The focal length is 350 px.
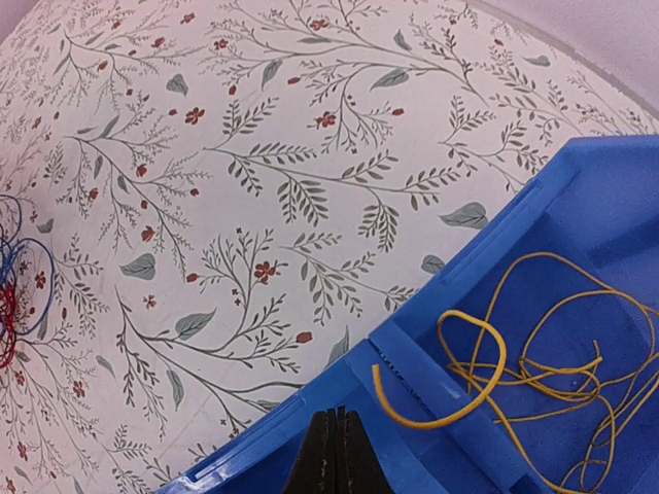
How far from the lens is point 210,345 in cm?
20.7

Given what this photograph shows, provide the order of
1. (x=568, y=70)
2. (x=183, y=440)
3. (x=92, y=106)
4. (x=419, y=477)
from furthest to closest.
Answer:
(x=92, y=106)
(x=568, y=70)
(x=183, y=440)
(x=419, y=477)

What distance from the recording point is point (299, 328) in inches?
8.02

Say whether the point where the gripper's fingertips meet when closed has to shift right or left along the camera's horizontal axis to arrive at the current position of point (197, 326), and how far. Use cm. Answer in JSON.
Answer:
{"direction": "left", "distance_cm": 8.7}

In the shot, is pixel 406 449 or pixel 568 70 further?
pixel 568 70

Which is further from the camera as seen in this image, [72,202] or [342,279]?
[72,202]

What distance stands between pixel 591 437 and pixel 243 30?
0.421 metres

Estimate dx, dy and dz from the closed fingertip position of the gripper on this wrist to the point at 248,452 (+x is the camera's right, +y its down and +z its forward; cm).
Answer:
(-3.9, 4.2, 4.4)

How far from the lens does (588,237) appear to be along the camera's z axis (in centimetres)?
17.2

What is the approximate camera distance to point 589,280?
0.599 ft

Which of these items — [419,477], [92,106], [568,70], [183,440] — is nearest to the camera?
[419,477]

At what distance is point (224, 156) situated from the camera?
0.239 m

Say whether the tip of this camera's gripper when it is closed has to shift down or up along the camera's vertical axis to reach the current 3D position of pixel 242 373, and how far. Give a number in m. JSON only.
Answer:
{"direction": "down", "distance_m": 0.026}

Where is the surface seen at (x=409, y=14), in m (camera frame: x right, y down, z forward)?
(0.069, -0.201, 0.258)

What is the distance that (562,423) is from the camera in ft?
0.541

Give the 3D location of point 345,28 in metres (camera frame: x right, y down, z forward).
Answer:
(0.012, -0.184, 0.260)

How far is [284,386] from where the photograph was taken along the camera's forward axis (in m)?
0.196

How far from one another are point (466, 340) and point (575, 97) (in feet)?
0.711

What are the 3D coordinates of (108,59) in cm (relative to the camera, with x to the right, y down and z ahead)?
(-24.3, -20.3, 29.4)

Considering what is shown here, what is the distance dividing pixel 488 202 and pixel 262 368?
17.6 cm

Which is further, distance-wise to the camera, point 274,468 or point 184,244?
point 184,244

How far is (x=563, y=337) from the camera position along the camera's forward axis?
7.01 inches

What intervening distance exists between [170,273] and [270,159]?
0.104 metres

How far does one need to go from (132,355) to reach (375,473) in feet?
0.697

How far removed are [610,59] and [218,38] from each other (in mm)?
373

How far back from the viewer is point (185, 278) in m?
0.220

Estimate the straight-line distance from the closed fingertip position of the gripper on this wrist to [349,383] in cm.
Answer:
4.9
